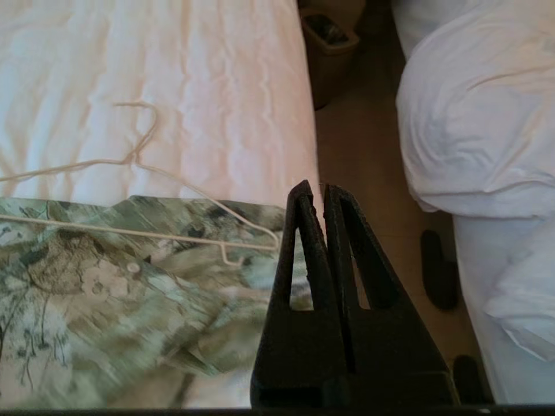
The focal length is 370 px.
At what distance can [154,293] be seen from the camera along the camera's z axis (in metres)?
0.357

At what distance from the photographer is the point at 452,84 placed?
2.674 ft

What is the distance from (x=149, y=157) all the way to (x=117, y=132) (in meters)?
0.063

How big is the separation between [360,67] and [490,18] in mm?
834

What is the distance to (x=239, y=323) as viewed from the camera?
38.9 cm

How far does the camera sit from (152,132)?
0.539 m

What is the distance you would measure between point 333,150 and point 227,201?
0.930m

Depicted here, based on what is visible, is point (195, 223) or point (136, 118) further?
point (136, 118)

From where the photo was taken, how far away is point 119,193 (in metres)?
0.476

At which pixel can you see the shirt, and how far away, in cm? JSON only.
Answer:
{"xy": [66, 289], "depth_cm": 32.8}

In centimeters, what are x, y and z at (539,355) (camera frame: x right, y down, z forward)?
(44.8, 25.4, 61.5)

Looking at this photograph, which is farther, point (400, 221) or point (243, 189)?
point (400, 221)

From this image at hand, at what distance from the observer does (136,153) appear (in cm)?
51.5

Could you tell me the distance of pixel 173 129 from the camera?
0.549 m

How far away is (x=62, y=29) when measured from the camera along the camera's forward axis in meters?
0.609

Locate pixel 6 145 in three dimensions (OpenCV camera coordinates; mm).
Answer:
(-345, -80, 486)

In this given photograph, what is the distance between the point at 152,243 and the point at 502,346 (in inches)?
27.58
